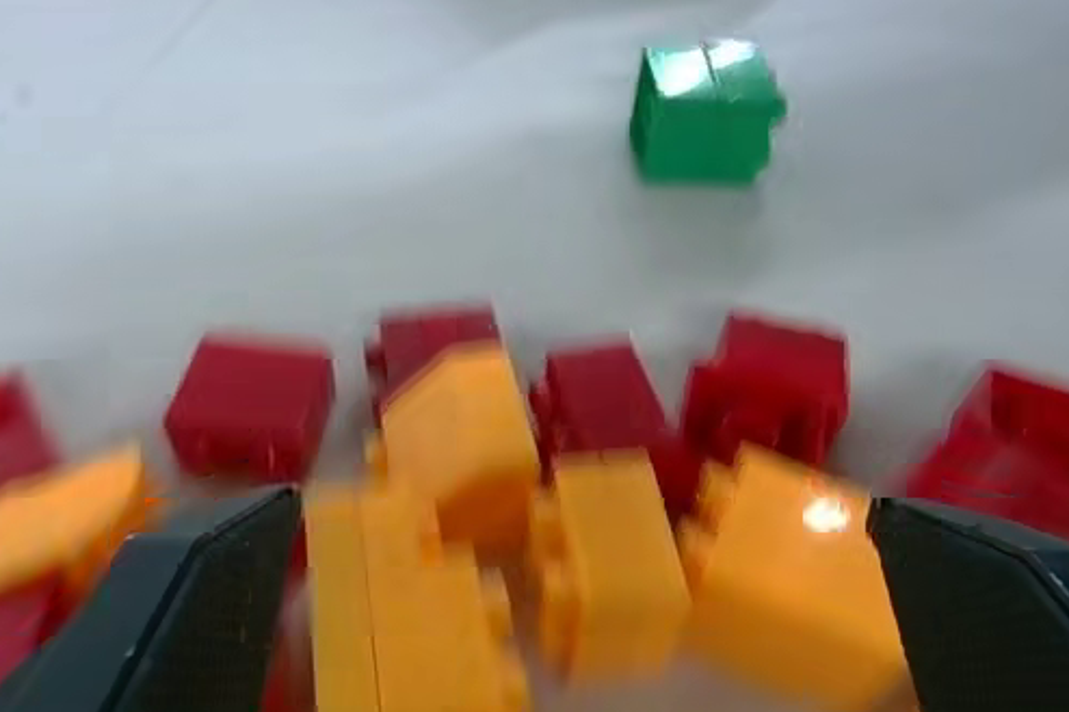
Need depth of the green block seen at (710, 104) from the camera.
about 9.5 in

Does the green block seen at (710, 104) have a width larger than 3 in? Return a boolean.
false

